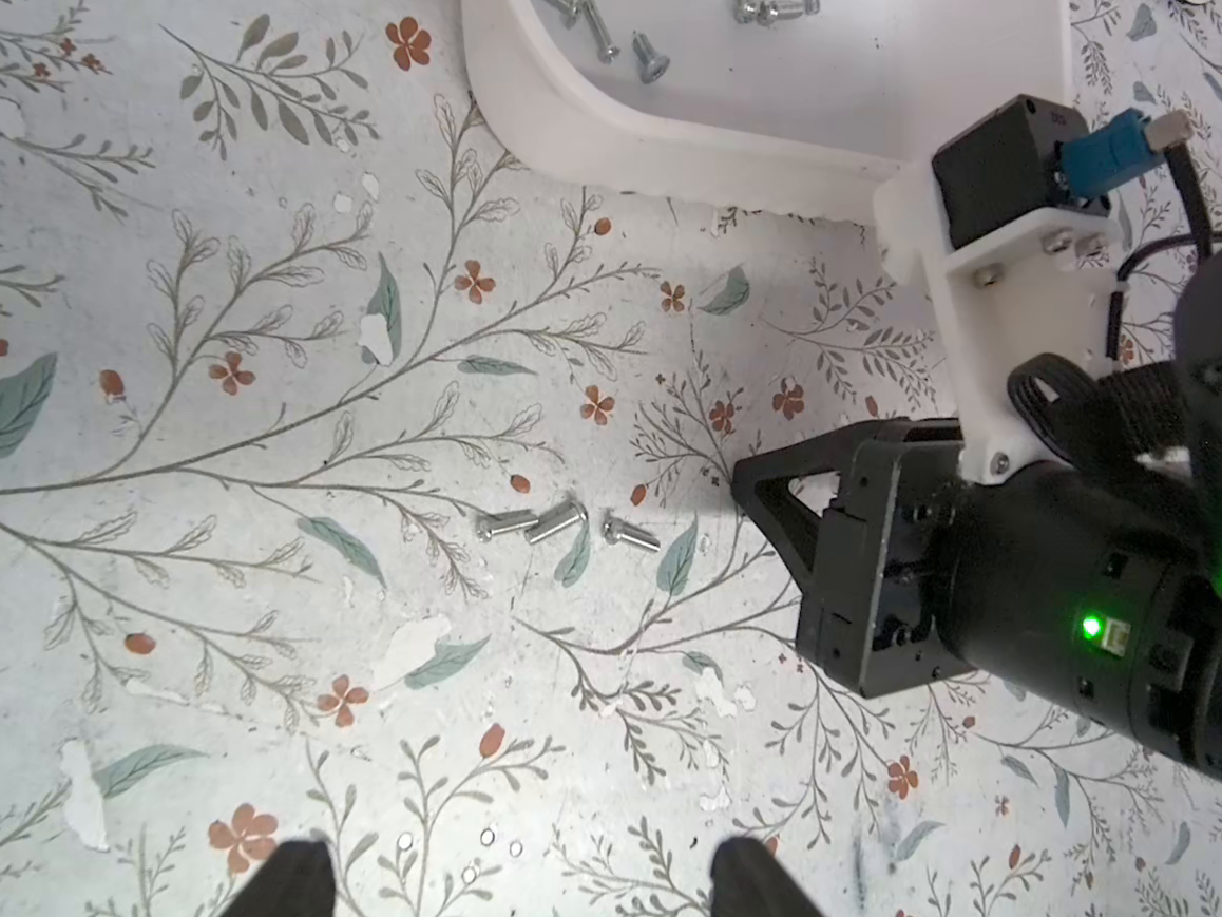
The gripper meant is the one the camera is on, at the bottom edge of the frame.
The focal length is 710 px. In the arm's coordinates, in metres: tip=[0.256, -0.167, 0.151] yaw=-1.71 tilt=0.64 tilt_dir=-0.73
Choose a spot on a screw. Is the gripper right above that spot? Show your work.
Screw: at (655, 60)
Where the gripper would land: (360, 667)
Gap right in the image ≈ 0.110 m
Gap up in the image ≈ 0.210 m
Image right, in the arm's axes = (cos(yaw), sin(yaw)) = (cos(-1.71), sin(-1.71)) = (-0.139, -0.990)
Image up, in the arm's axes = (-sin(yaw), cos(yaw)) = (0.990, -0.139)
Move = gap right × image right + gap up × image up = 0.110 × (-0.139, -0.990) + 0.210 × (0.990, -0.139) = (0.193, -0.138) m
New position = tip + move = (0.256, -0.167) + (0.193, -0.138) = (0.449, -0.305) m
Length of the move = √(0.193² + (-0.138)²) = 0.237 m
Lined up (within 0.02 m)? 0.237 ≥ 0.02, so no
